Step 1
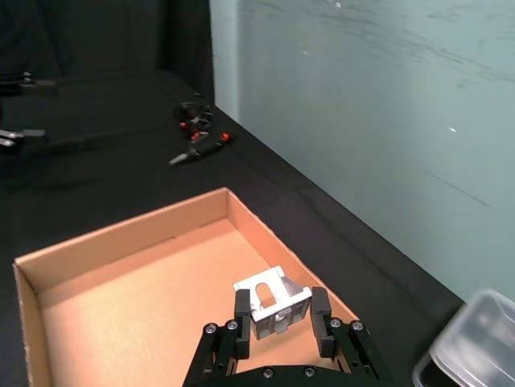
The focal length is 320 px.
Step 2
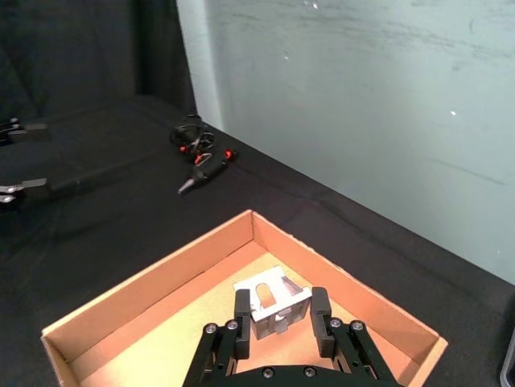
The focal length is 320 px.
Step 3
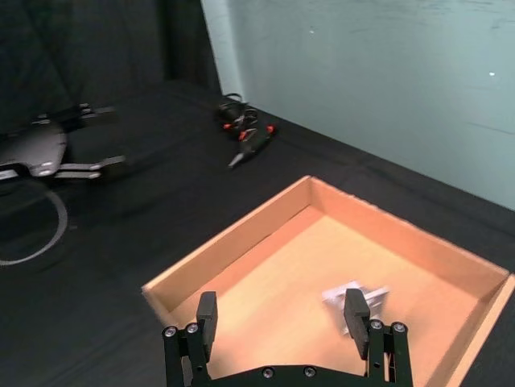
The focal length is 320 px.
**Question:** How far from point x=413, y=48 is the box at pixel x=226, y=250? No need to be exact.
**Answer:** 55 cm

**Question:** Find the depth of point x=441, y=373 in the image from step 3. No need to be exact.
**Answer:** 22 cm

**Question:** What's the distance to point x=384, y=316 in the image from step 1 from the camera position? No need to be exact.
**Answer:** 28 cm

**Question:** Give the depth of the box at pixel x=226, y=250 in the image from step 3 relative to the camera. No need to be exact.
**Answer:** 30 cm

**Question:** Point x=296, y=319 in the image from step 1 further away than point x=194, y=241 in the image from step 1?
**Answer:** no

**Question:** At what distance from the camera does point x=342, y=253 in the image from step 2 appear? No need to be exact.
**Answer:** 33 cm

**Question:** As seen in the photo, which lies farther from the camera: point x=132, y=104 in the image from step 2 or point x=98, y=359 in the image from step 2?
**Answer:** point x=132, y=104 in the image from step 2

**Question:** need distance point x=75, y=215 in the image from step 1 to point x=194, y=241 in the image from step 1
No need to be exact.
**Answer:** 15 cm

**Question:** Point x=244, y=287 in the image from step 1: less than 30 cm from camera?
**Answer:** yes

